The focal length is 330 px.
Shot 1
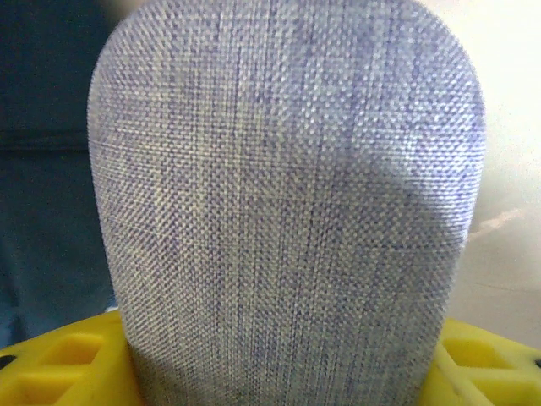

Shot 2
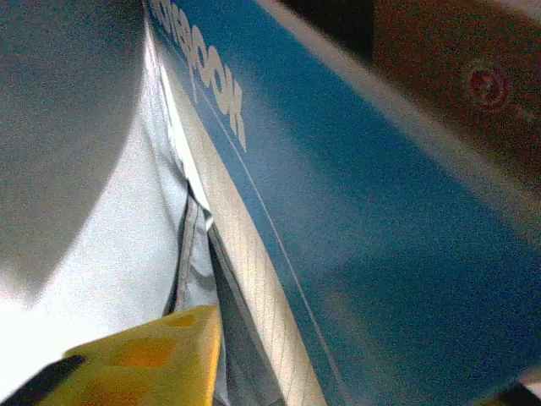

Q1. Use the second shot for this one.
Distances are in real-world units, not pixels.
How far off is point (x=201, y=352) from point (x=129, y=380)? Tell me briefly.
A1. The distance from point (x=129, y=380) to point (x=201, y=352) is 0.020 metres.

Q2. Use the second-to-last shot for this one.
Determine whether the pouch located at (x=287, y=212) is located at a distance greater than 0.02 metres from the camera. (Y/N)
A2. Y

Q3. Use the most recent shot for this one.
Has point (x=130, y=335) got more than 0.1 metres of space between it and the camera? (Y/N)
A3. N

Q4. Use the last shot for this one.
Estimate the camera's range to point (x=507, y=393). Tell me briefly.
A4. Along the camera's viewing axis, point (x=507, y=393) is 0.052 metres out.

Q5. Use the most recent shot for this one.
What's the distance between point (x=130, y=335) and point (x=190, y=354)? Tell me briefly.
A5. Going straight from point (x=130, y=335) to point (x=190, y=354) covers 0.015 metres.

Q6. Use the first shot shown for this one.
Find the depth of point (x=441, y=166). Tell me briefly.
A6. From the lens, point (x=441, y=166) is about 0.050 metres away.

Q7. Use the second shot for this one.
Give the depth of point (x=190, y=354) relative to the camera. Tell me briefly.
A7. The depth of point (x=190, y=354) is 0.068 metres.

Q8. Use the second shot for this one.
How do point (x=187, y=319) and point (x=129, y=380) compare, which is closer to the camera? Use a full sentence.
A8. Between point (x=187, y=319) and point (x=129, y=380), the one closer to the camera is point (x=129, y=380).

